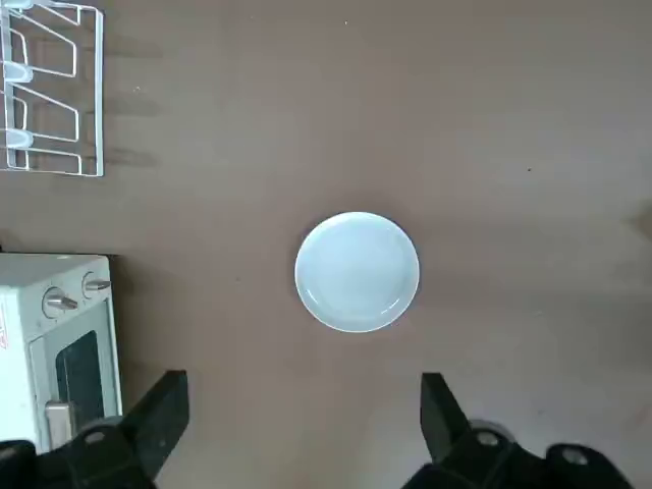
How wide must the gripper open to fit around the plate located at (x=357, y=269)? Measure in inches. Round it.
7 in
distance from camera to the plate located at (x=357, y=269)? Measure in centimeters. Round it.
60 cm
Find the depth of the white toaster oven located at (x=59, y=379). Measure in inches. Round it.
19 in
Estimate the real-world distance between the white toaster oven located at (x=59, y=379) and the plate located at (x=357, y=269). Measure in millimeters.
410 mm
